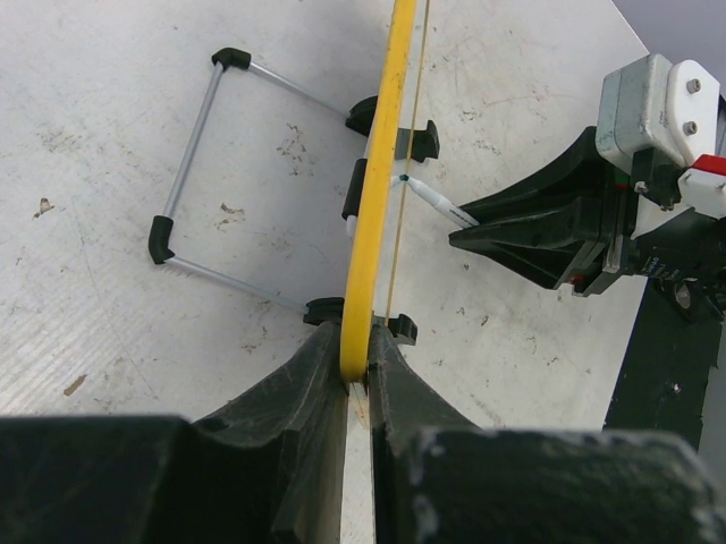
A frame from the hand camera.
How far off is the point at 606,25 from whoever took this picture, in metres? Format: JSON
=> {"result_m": 0.603}
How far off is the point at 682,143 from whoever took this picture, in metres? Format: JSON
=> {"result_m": 0.194}
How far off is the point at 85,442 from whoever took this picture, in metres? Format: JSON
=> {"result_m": 0.034}
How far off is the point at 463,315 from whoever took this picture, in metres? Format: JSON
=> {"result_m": 0.375}
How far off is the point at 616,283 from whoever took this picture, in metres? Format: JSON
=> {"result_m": 0.484}
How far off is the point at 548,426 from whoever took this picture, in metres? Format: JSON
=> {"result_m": 0.393}
